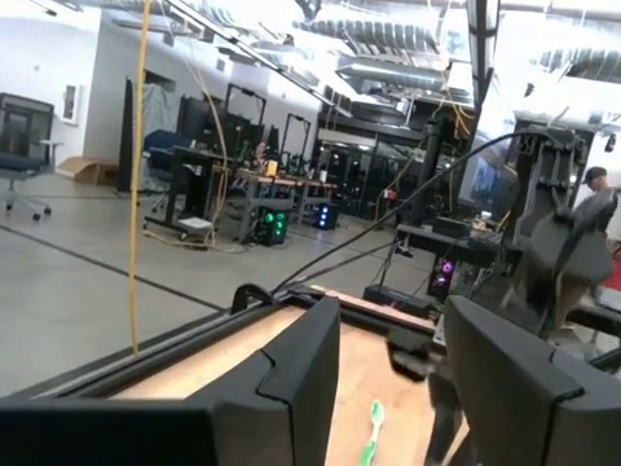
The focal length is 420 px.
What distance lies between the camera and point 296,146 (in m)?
6.261

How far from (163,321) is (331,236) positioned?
11.693 feet

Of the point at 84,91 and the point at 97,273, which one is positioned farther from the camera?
the point at 84,91

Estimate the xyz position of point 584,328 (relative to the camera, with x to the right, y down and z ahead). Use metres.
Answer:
(0.773, 0.269, 1.104)

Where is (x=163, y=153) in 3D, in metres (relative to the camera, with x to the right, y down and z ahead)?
(-1.737, -0.949, 5.192)

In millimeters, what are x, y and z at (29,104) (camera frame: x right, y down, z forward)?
(-2783, -1280, 4436)

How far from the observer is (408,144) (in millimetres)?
5911

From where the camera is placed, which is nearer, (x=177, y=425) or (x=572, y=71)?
(x=177, y=425)

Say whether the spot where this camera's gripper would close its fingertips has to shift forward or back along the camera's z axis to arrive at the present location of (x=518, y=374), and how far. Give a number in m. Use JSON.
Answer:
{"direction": "back", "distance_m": 0.043}

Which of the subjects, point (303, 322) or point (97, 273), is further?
point (97, 273)

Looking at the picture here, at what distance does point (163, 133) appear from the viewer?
17.489 ft

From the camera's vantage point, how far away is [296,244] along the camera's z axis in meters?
5.652

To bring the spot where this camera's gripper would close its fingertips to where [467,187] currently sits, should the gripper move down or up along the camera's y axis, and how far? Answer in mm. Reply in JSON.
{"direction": "up", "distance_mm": 200}

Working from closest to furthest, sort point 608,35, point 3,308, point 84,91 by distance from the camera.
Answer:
point 3,308 < point 608,35 < point 84,91

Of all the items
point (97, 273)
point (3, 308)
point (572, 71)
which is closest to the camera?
point (3, 308)

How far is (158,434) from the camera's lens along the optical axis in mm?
37

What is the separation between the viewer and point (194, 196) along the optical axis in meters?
5.357

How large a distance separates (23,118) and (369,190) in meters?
4.040

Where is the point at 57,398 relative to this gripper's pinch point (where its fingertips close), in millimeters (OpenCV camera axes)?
(-252, 131, 296)

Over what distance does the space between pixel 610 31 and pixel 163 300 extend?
4.377 meters

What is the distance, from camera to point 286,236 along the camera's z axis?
601.6 centimetres

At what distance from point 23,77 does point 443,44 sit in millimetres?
5064

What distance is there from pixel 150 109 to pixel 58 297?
3.379m

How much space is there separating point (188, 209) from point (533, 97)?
171.73 inches

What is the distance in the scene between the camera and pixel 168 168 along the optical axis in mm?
5378

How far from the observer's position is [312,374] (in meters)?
0.070

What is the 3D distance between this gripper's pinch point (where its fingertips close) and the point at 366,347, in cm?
62.1
